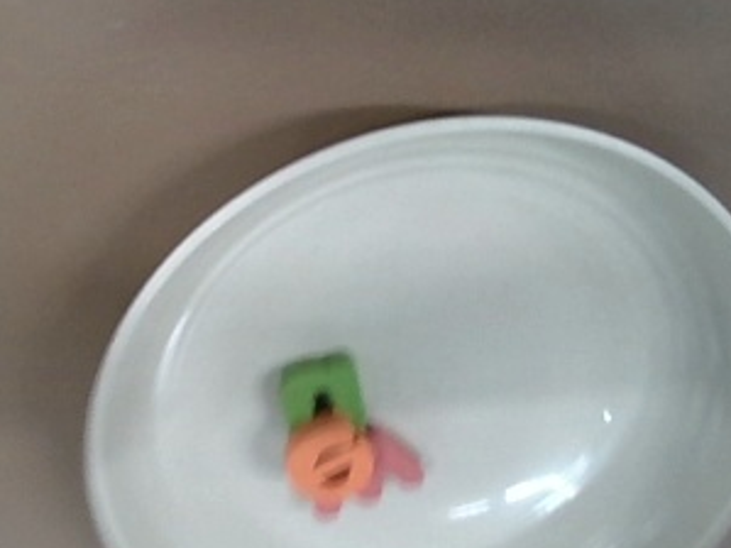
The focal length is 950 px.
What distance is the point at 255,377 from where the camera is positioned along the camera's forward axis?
0.888 feet

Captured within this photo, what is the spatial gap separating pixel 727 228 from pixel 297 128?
0.371 feet

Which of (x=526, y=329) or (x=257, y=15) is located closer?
(x=257, y=15)

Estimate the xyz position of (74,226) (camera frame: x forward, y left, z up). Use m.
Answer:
(0.248, 0.077, 0.012)

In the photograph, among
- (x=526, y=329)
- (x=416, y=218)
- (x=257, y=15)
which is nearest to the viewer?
(x=257, y=15)

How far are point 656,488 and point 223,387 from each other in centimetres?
14.3

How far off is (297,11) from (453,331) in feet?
0.326

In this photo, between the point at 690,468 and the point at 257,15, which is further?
the point at 690,468

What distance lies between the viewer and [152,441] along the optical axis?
0.267 m

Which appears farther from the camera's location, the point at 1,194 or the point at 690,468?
the point at 690,468

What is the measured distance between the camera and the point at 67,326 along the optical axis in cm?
26.1

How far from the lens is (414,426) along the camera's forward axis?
0.947 ft

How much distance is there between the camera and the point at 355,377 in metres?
0.271

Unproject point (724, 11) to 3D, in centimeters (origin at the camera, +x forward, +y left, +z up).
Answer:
(24.8, -9.0, 6.6)

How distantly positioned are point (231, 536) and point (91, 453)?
6.5cm

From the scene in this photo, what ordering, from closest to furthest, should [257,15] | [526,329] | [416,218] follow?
[257,15] < [416,218] < [526,329]

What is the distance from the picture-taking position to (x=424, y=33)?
0.239m

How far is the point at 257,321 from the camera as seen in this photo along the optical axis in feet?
0.858

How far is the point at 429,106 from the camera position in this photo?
0.248 metres

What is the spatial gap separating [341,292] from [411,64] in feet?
0.208

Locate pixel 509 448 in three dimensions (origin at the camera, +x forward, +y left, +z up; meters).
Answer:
(0.299, -0.045, -0.056)

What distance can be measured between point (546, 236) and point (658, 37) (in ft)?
0.188

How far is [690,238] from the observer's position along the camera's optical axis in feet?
0.842
